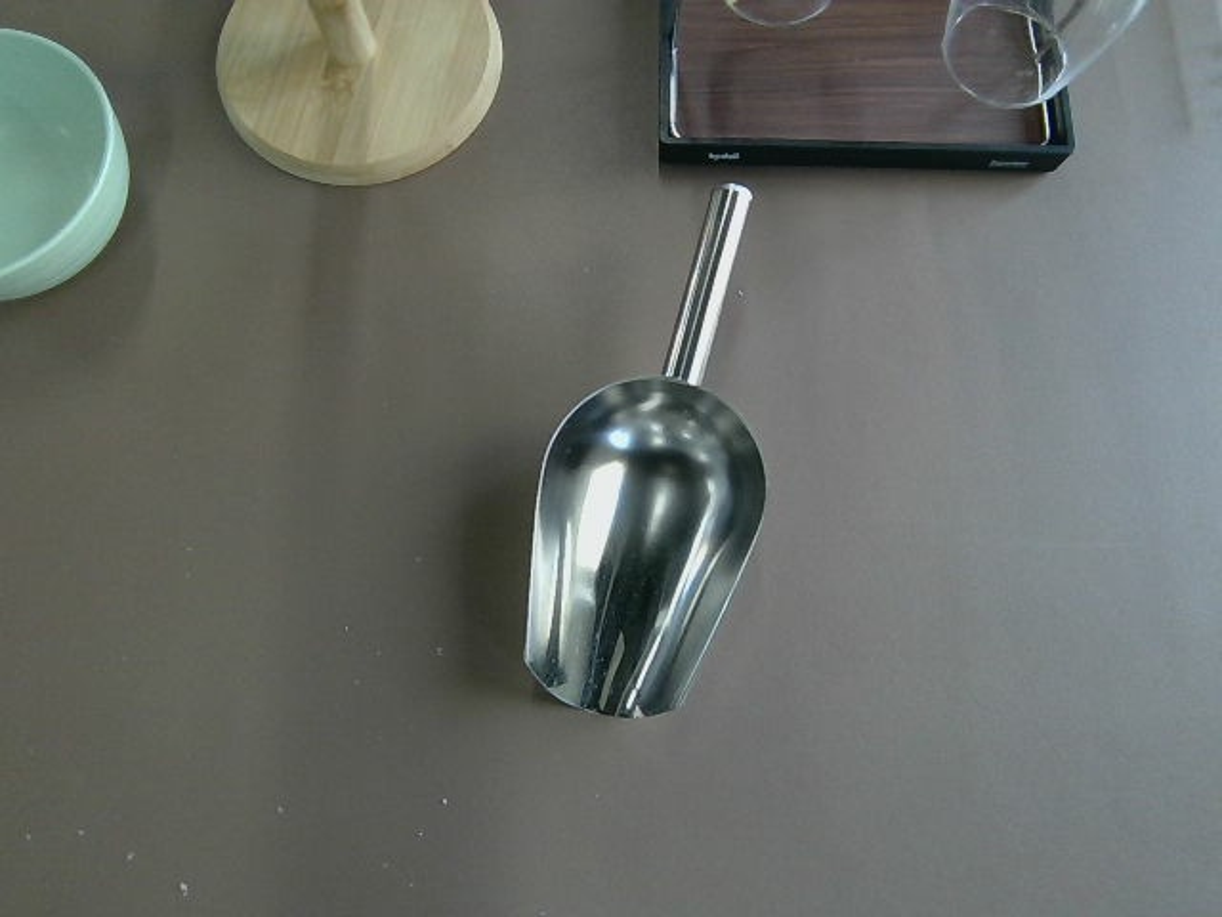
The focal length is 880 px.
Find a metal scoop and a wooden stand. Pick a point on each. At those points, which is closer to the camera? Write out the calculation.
Metal scoop: at (652, 482), depth ~ 39.1 cm
Wooden stand: at (346, 90), depth ~ 45.7 cm
Depths: 39.1 < 45.7
Answer: metal scoop
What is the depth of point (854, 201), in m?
0.453
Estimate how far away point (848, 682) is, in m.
0.391
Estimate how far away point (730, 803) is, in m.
0.377
